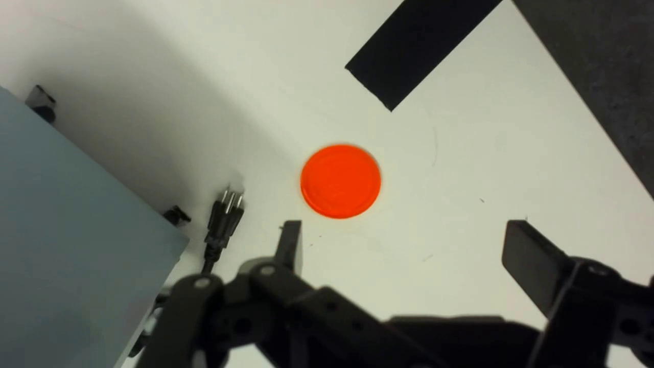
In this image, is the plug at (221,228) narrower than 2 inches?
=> yes
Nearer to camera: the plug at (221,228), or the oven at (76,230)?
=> oven
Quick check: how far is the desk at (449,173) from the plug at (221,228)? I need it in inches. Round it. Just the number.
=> 8
